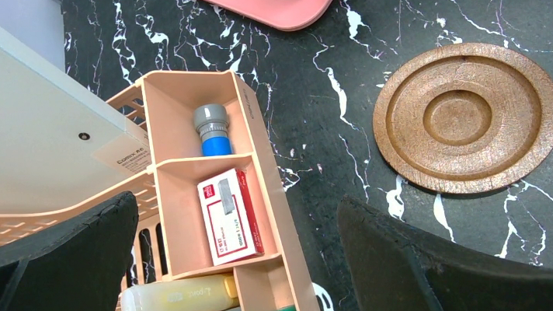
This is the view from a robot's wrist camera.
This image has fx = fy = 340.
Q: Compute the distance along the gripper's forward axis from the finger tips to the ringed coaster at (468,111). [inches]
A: 3.6 inches
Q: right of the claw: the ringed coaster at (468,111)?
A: Yes
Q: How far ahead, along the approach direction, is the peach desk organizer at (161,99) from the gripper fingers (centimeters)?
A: 14.2 centimeters
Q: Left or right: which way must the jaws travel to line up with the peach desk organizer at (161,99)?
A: Left
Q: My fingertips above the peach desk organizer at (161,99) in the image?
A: No
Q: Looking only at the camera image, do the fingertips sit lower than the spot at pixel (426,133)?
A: Yes
